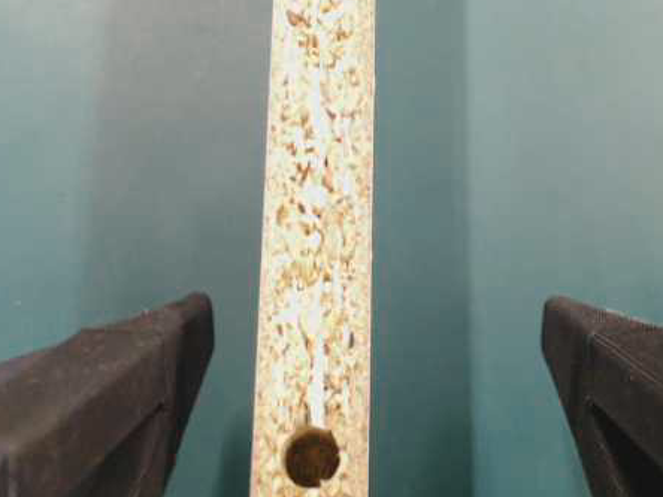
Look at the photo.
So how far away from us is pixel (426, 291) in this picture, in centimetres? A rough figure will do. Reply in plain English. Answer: From where the picture was taken, pixel (426, 291) is about 19 centimetres away.
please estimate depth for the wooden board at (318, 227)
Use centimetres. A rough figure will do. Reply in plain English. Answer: The wooden board at (318, 227) lies at roughly 13 centimetres from the camera.
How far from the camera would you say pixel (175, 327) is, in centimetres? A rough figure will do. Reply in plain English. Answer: In camera coordinates, pixel (175, 327) has a depth of 14 centimetres.
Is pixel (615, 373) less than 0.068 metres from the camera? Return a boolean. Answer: False
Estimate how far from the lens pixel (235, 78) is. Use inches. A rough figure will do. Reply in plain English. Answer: The range from the camera to pixel (235, 78) is 8 inches.
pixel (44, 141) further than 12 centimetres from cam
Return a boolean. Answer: True
